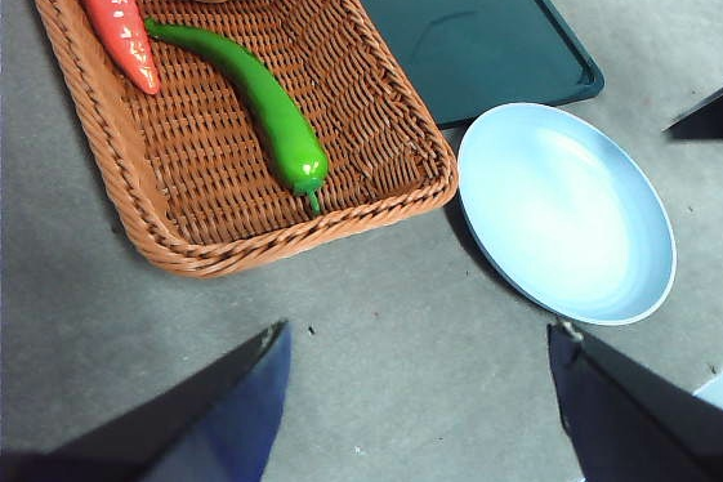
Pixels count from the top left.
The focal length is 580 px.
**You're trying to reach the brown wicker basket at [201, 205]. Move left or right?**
left

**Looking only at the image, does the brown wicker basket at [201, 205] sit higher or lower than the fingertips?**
higher

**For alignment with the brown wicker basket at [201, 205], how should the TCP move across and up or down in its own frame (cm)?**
left 13.0 cm, down 4.1 cm

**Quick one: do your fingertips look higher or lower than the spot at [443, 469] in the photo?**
higher

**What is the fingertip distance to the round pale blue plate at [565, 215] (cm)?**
37.5 cm

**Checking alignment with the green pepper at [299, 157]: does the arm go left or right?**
left

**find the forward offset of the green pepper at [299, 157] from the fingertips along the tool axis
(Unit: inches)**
9.3 in

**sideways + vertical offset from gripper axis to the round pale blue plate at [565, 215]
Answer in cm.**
right 11.6 cm, down 9.3 cm

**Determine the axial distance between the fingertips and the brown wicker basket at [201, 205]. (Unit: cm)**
21.9 cm

